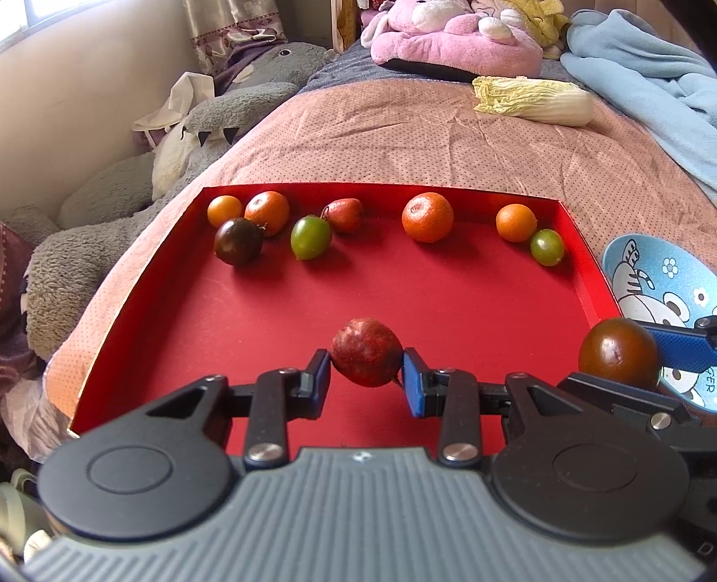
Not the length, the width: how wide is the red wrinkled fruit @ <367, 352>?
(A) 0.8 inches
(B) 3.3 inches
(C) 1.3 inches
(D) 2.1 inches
C
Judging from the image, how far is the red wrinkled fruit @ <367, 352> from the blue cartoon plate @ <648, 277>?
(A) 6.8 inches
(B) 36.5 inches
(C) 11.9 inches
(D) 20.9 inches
C
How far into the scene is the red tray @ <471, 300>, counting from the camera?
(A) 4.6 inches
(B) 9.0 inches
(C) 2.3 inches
B
